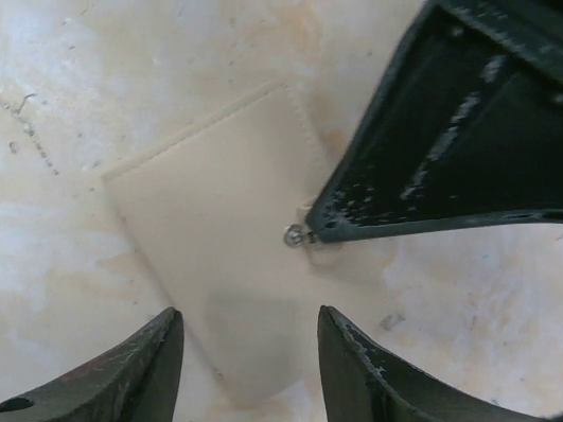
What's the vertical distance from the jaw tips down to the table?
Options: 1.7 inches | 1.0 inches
1.7 inches
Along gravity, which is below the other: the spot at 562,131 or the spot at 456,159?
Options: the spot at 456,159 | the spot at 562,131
the spot at 456,159
